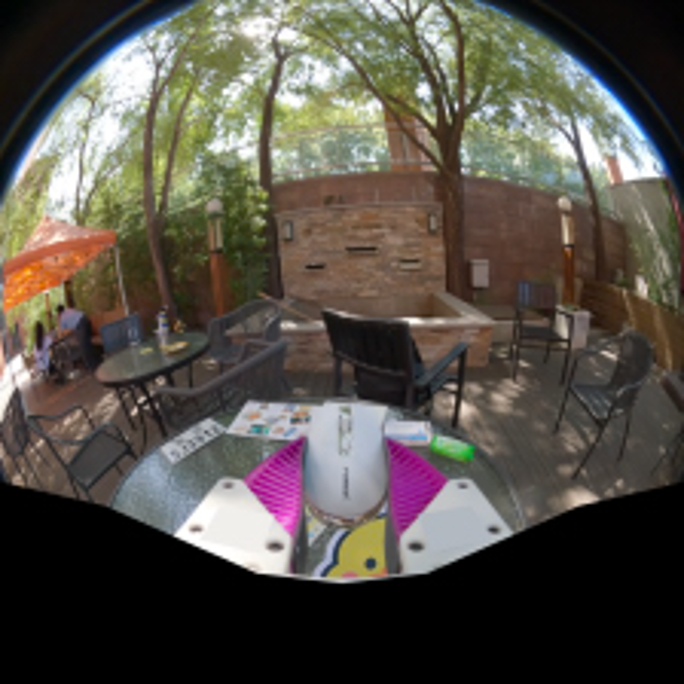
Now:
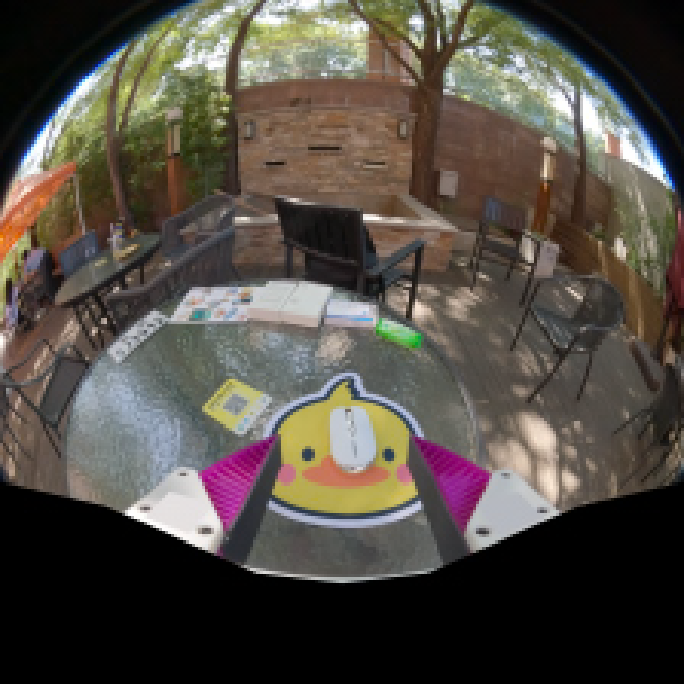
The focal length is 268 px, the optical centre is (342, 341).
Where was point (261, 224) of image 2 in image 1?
[306, 331]
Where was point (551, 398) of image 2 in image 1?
[594, 467]
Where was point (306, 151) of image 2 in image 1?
[344, 253]
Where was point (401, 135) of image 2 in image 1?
[431, 230]
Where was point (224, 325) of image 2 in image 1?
[283, 442]
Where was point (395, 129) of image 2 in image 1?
[425, 224]
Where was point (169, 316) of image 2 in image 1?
[226, 426]
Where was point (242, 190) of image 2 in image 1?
[285, 294]
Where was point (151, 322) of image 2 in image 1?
[207, 429]
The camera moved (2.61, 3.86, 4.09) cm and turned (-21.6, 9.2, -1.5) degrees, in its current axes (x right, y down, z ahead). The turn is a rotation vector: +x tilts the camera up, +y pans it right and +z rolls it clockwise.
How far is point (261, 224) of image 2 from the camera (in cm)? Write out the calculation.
Match in image 1: (306, 331)
Lens distortion: too large to triangulate
Depth ≈ 211.1 cm
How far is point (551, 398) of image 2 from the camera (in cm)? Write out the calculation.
Match in image 1: (594, 467)
Lens distortion: too large to triangulate
Depth ≈ 126.7 cm
